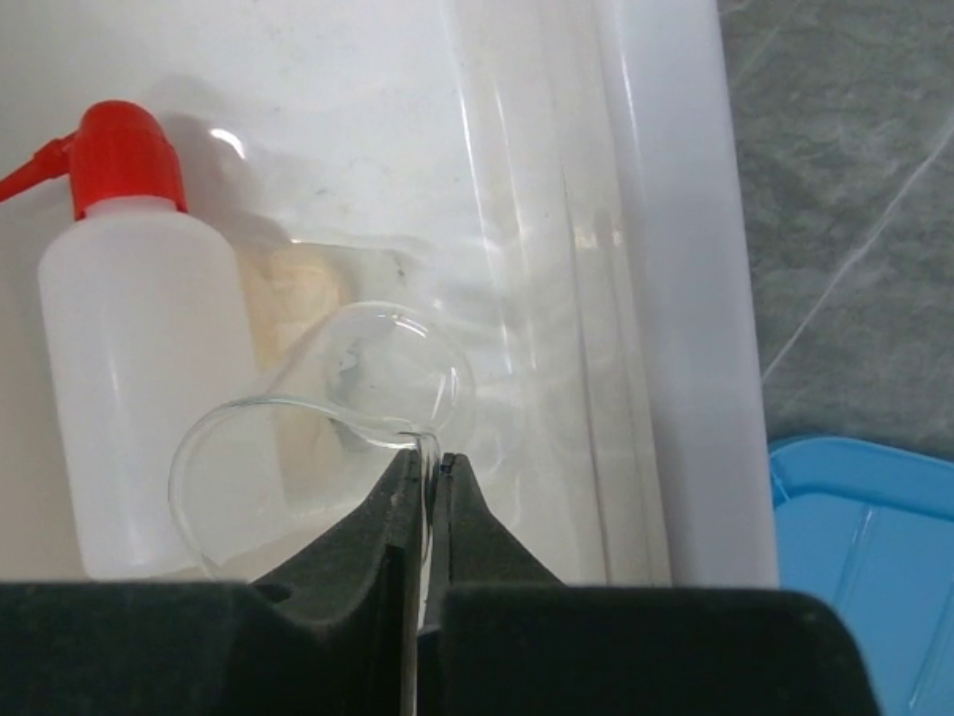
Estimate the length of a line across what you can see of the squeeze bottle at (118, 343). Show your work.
Actual span ≈ 5.8 cm
Opposite edges: (51, 367), (243, 299)
Span in pixels = √((243 - 51)² + (367 - 299)²) = 204 px
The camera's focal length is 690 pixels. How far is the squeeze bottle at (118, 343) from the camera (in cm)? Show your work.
Distance = focal length · actual span / span in pixels = 690 · 5.8 / 204 = 19.6 cm
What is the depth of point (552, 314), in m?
0.253
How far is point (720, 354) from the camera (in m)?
0.083
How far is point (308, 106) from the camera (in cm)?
24.4
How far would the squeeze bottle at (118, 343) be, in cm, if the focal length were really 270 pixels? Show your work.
Distance = focal length · actual span / span in pixels = 270 · 5.8 / 204 = 7.7 cm
